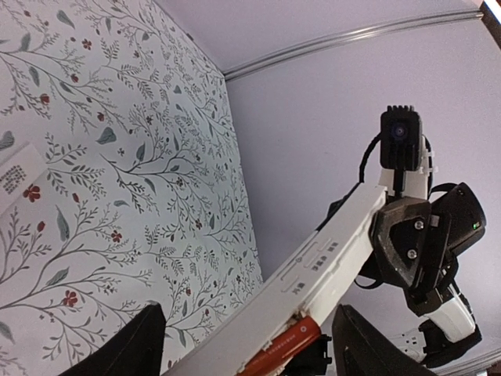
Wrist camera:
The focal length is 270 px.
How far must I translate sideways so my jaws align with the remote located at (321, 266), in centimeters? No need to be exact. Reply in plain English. The horizontal offset in the image from the tool tip to the remote located at (321, 266) is 3 cm right.
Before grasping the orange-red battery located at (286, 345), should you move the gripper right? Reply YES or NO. YES
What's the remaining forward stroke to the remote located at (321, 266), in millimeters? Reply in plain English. Ignoring sideways offset, the remote located at (321, 266) is ahead of the fingertips along the gripper's axis by 20 mm.
